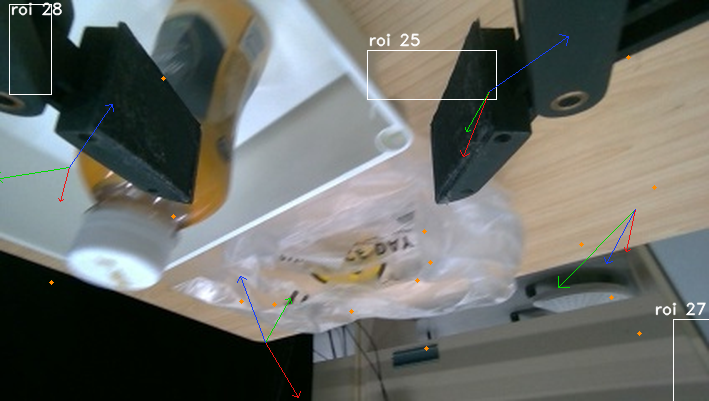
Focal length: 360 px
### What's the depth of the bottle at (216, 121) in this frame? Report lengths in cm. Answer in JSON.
{"estimate_cm": 14.8}

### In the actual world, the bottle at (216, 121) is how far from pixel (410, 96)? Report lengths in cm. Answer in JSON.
{"estimate_cm": 15.6}

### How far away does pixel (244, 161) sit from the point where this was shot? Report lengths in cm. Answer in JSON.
{"estimate_cm": 28.9}

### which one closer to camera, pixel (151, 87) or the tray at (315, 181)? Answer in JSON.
{"estimate": "pixel (151, 87)"}

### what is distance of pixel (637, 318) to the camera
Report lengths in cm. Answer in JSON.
{"estimate_cm": 116.7}

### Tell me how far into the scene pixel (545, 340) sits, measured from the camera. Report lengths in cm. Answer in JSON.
{"estimate_cm": 128.7}

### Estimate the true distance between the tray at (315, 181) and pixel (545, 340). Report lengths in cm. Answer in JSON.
{"estimate_cm": 137.3}

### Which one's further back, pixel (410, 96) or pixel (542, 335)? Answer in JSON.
{"estimate": "pixel (542, 335)"}

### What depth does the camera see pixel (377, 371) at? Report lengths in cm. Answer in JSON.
{"estimate_cm": 156.1}

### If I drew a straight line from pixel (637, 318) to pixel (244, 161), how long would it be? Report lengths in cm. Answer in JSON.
{"estimate_cm": 139.8}

